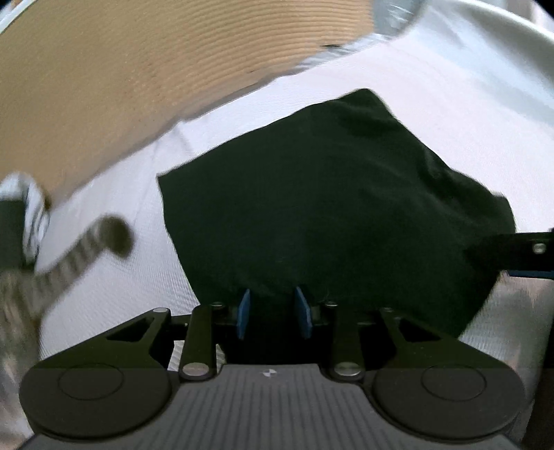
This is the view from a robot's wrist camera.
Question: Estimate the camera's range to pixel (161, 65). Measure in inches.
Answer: Approx. 14.3 inches.

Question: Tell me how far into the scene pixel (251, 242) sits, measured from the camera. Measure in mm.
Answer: Approx. 167 millimeters.

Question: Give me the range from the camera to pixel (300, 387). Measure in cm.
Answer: Approx. 5.3 centimeters.

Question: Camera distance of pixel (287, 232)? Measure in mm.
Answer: Approx. 167 millimeters.

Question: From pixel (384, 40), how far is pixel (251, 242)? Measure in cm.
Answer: Approx. 54.4 centimeters.

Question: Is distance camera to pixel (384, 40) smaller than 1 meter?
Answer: Yes.

